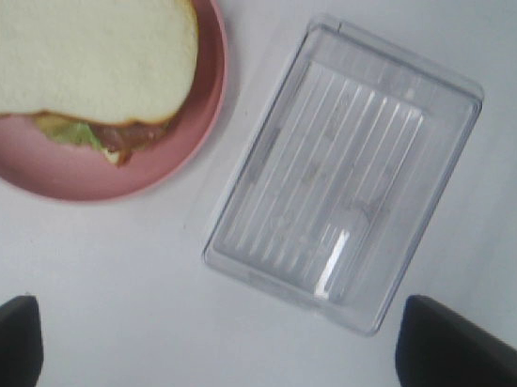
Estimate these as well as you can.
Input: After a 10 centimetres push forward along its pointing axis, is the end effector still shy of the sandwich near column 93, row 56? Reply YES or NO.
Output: YES.
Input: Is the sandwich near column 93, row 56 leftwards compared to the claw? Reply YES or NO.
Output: YES.
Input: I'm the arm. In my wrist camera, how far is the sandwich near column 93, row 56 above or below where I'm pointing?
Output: Approximately 5.5 centimetres up.
